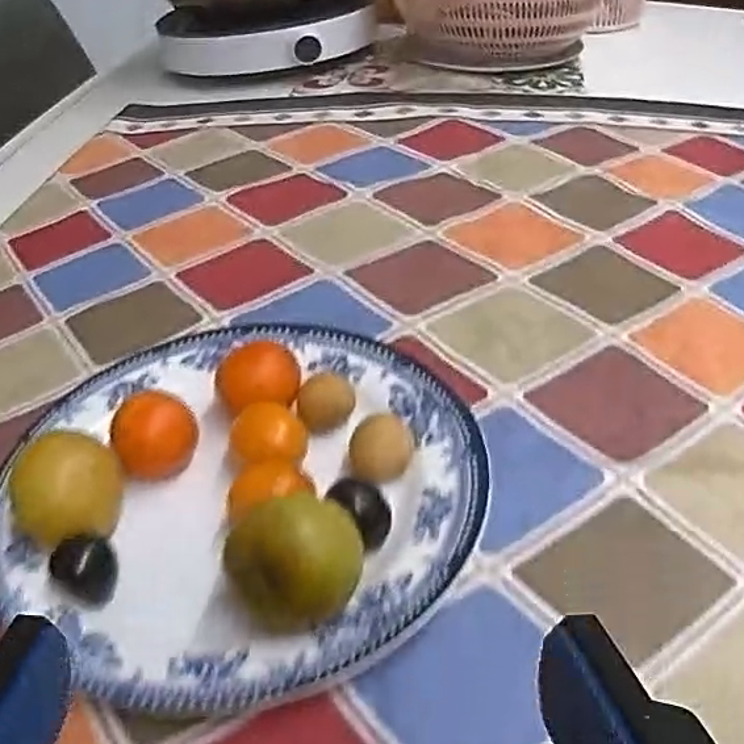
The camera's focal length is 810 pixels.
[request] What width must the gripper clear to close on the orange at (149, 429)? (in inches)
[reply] ~1.5 in
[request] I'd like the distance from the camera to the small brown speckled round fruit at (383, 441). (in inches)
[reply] ~13.2 in
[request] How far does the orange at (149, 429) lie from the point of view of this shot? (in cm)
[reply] ~34.5 cm
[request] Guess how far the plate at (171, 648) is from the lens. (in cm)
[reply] ~28.3 cm
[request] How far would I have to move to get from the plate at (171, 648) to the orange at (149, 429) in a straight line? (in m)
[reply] ~0.101 m
